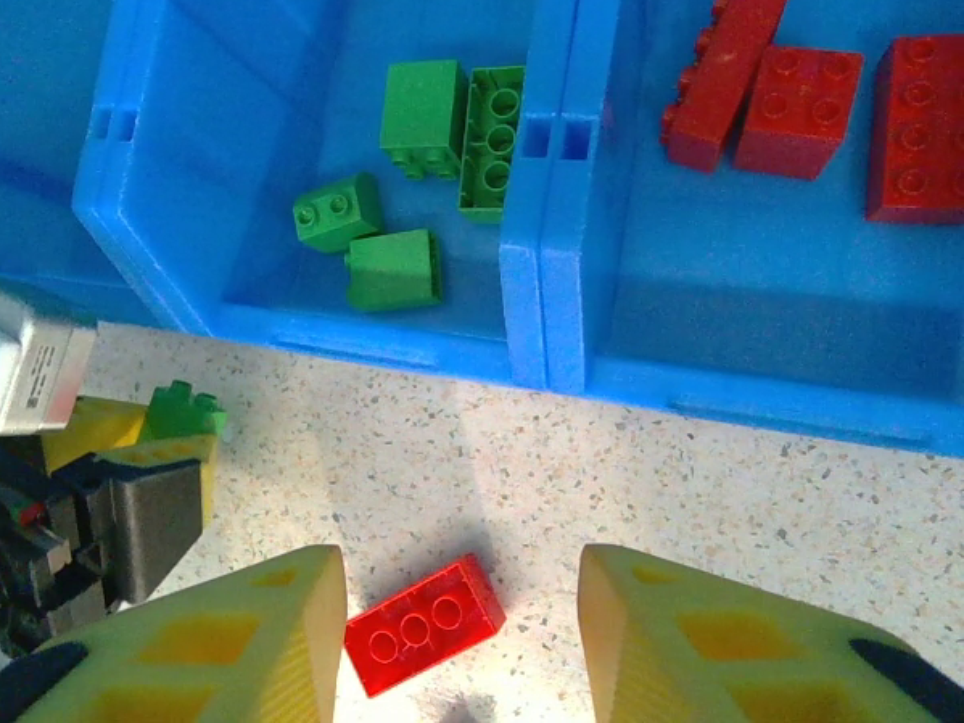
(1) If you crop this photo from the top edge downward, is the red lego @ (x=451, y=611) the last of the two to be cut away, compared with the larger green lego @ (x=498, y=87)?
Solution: yes
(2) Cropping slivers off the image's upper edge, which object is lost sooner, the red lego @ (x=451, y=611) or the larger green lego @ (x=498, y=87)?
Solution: the larger green lego
